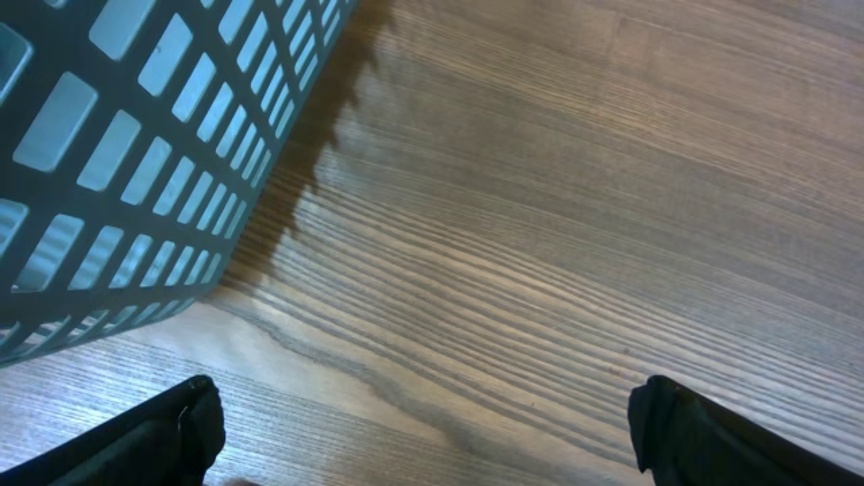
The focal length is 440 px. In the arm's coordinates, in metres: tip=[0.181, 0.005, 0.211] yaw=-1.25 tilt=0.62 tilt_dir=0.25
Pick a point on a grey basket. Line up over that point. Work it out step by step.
Grey basket: pixel (154, 87)
Going straight down, the gripper lands at: (415, 339)
Error right in the image ~ -0.093 m
Error up in the image ~ 0.094 m
Image right, in the arm's axes = (cos(yaw), sin(yaw)) = (cos(-1.25), sin(-1.25)) = (0.315, -0.949)
Image up, in the arm's axes = (-sin(yaw), cos(yaw)) = (0.949, 0.315)
Move = error right * image right + error up * image up = -0.093 * (0.315, -0.949) + 0.094 * (0.949, 0.315) = (0.060, 0.118) m
New position = tip + move = (0.181, 0.005) + (0.060, 0.118) = (0.241, 0.123) m
Length of the move = sqrt(0.060**2 + 0.118**2) = 0.132 m
Already lined up (within 0.02 m)? 0.132 >= 0.02, so no
